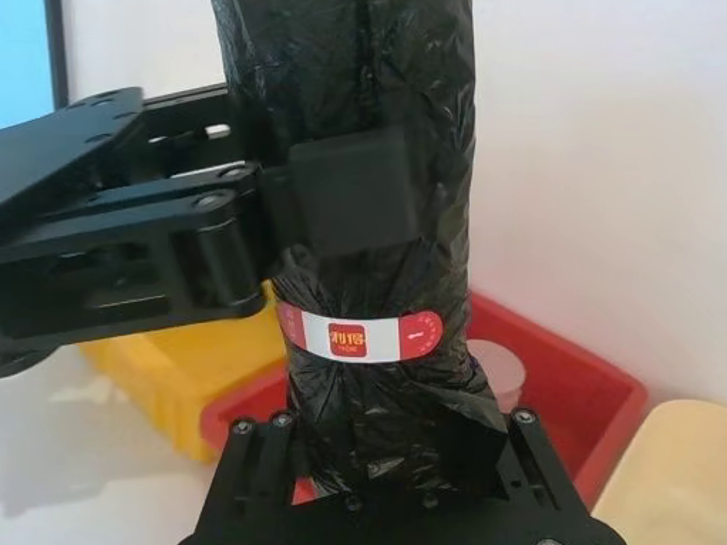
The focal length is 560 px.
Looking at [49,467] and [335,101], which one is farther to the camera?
[49,467]

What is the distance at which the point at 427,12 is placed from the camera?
85mm

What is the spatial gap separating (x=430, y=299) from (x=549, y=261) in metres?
0.325

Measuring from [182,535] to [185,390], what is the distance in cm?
8.2

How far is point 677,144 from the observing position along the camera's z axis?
1.104ft

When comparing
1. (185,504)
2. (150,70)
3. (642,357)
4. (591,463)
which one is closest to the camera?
(591,463)

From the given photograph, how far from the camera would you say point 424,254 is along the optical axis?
0.347ft

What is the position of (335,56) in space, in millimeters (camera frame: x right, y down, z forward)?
(-4, -33, 85)

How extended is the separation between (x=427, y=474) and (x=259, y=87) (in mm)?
96

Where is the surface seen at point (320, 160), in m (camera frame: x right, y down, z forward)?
(-0.007, -0.018, 0.087)

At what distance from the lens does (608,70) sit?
347mm

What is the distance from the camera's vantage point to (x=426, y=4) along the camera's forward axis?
0.085 metres

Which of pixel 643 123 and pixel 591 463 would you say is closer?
pixel 591 463

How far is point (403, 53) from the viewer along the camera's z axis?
86 mm

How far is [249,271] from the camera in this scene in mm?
96

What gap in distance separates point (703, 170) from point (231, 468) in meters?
0.326

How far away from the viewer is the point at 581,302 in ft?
1.337

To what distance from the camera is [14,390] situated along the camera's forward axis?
0.380 m

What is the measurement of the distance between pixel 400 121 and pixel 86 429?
352 millimetres

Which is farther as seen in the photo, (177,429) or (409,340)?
(177,429)

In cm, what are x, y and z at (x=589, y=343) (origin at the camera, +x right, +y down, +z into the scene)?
(16.6, 5.2, 41.2)

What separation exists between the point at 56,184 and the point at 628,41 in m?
0.345

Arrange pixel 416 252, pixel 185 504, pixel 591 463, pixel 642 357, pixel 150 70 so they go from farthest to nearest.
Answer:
1. pixel 150 70
2. pixel 642 357
3. pixel 185 504
4. pixel 591 463
5. pixel 416 252
